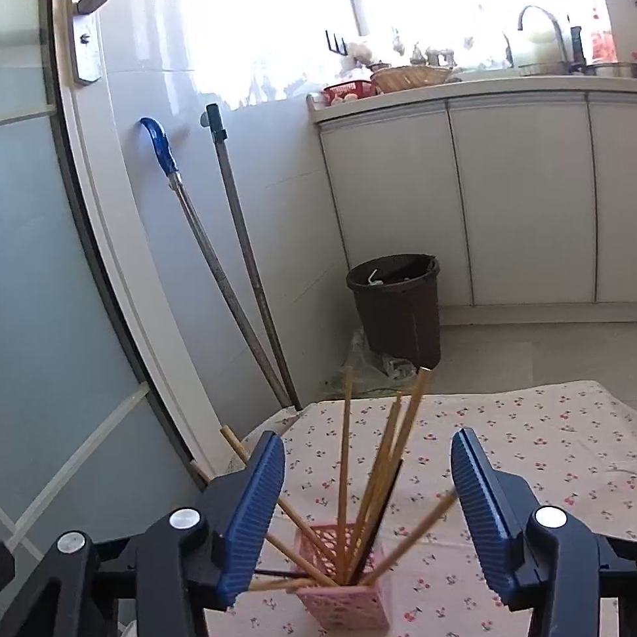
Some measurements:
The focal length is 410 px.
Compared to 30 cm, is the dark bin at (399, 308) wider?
No.
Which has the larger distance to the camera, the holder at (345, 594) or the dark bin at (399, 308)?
The dark bin.
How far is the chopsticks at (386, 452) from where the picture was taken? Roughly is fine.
Approximately 32 cm.
